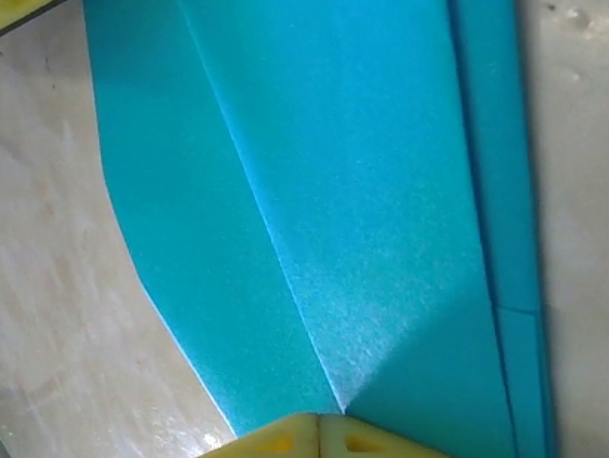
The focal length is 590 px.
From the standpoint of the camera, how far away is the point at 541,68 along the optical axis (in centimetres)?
5.9

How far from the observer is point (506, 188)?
63mm

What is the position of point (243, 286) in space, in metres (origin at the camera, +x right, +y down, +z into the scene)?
(-0.011, 0.010, 0.104)

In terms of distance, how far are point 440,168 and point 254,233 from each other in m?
0.040

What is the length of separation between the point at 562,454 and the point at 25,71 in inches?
6.28

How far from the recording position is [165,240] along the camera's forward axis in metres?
0.121

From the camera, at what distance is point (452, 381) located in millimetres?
73

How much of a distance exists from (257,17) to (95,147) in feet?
0.230

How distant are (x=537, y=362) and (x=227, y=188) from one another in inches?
2.27

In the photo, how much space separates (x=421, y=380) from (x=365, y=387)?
0.45 inches

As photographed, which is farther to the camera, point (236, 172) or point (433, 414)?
point (236, 172)

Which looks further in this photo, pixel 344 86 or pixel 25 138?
pixel 25 138

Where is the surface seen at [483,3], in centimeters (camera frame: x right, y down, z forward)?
(1.9, -2.4, 6.0)

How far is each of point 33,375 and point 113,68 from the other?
0.485ft

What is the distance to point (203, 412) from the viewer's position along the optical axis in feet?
0.416

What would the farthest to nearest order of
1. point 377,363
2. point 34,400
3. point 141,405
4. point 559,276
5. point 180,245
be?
point 34,400
point 141,405
point 180,245
point 377,363
point 559,276

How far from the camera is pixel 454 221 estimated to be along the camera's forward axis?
68 millimetres

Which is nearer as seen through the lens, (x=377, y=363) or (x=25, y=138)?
(x=377, y=363)

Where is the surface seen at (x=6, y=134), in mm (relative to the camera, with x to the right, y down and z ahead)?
(-95, -30, 186)

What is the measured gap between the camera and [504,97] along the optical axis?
0.061 meters

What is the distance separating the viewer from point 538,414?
0.218ft

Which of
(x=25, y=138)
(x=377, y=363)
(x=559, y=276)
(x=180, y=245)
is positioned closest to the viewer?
(x=559, y=276)

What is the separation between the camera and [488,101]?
63mm
